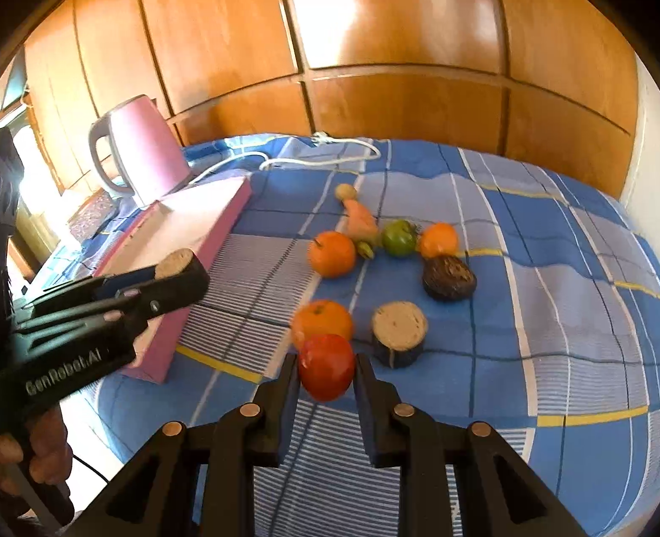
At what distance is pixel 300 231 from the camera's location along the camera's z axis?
275 mm

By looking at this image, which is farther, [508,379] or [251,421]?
[508,379]

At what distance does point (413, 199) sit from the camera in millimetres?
290

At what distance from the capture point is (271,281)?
0.732 ft

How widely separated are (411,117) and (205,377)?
510 mm

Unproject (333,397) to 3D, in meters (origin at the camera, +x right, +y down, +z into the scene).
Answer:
(0.002, 0.055, 0.101)

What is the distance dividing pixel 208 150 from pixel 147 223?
292 mm

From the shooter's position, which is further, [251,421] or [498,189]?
[498,189]

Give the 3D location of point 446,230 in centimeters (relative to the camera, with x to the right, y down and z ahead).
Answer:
(9.9, -3.4, 20.4)

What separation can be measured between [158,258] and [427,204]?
33.5cm

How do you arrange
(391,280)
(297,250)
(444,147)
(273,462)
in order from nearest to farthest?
(273,462), (391,280), (297,250), (444,147)

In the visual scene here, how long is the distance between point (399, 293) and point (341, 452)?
12.3 centimetres

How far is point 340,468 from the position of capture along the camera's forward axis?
10.9cm

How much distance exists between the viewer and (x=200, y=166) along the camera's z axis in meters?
0.536

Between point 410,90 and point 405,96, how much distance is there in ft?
0.053

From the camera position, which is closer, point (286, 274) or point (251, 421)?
point (251, 421)

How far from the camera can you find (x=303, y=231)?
27.5 cm

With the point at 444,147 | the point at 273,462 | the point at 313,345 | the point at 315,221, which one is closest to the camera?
the point at 273,462

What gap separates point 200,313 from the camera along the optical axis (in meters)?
0.205

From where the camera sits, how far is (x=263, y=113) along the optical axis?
1.577ft

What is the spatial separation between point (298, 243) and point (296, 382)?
0.177 meters

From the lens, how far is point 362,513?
0.088 metres

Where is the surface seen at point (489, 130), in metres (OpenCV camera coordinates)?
(0.306, -0.273, 0.378)
